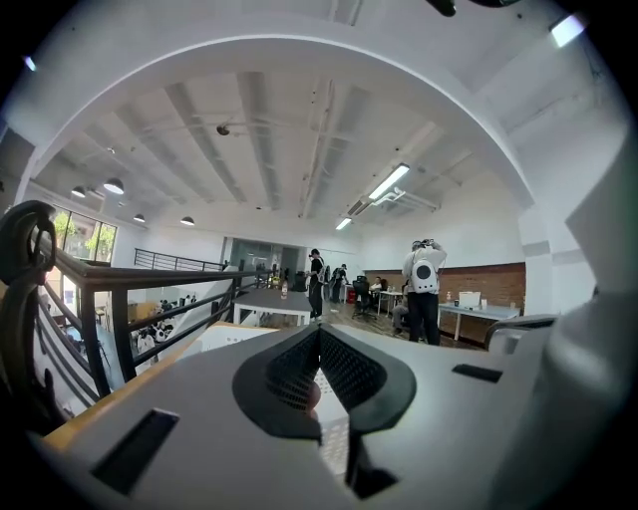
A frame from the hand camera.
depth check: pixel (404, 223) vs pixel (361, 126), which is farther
pixel (404, 223)
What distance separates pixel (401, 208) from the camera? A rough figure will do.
approximately 13 ft
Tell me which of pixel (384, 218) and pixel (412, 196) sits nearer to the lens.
pixel (412, 196)
